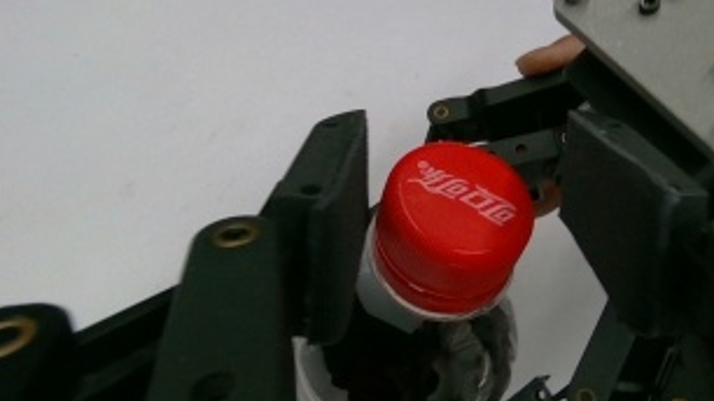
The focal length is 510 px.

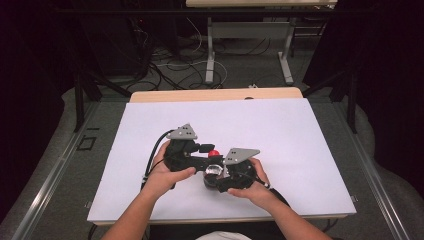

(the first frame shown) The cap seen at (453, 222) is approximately 31 mm in width.
